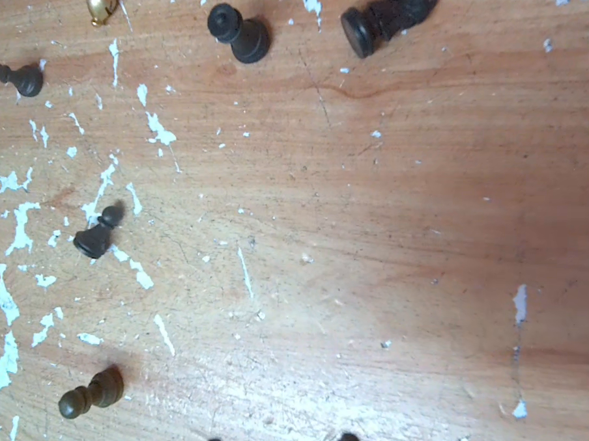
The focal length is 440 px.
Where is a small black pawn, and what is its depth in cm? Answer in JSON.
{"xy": [246, 35], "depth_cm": 17.4}
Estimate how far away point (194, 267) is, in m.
0.200
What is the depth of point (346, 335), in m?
0.173
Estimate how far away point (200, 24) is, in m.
0.200
